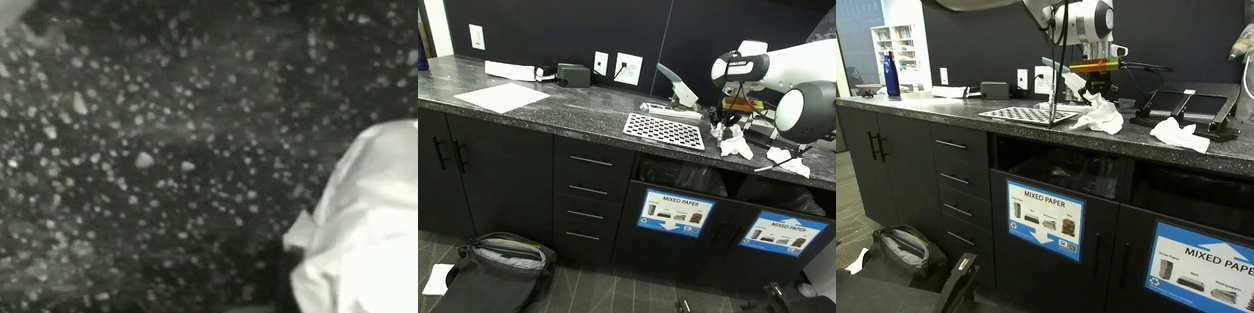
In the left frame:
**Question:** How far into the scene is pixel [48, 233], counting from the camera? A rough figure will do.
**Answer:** 0.18m

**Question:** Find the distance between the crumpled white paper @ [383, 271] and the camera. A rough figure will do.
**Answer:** 0.13m

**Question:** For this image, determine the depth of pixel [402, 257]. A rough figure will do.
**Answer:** 0.13m

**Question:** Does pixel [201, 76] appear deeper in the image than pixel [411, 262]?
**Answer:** yes

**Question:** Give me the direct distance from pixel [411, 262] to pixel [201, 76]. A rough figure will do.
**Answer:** 0.07m

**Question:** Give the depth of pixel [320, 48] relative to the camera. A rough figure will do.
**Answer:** 0.16m

